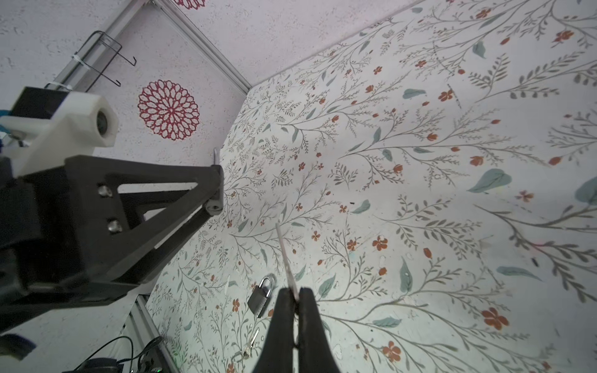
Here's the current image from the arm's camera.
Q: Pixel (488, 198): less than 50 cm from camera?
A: Yes.
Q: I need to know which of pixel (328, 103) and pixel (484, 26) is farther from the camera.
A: Pixel (328, 103).
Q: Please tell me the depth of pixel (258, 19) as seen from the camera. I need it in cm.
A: 57.9 cm.
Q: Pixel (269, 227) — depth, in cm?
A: 37.8 cm.
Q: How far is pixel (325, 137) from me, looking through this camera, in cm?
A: 38.8 cm.
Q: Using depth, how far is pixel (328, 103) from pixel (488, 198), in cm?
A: 30.8 cm.
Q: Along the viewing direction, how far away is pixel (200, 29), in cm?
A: 67.2 cm.
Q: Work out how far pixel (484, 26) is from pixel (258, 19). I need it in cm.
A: 51.8 cm.
